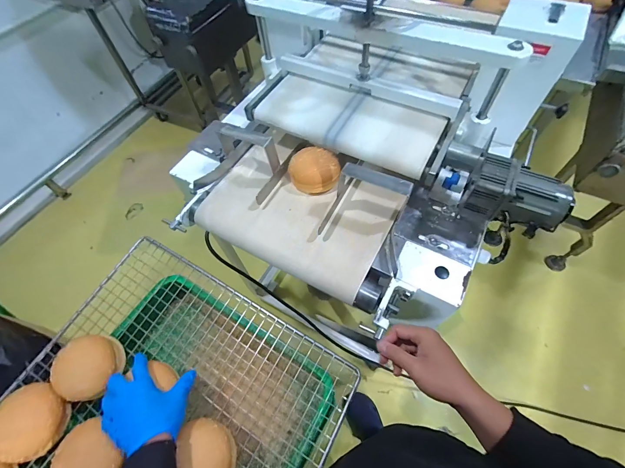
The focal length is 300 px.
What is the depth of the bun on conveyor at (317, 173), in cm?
62.0
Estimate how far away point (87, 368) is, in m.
0.49
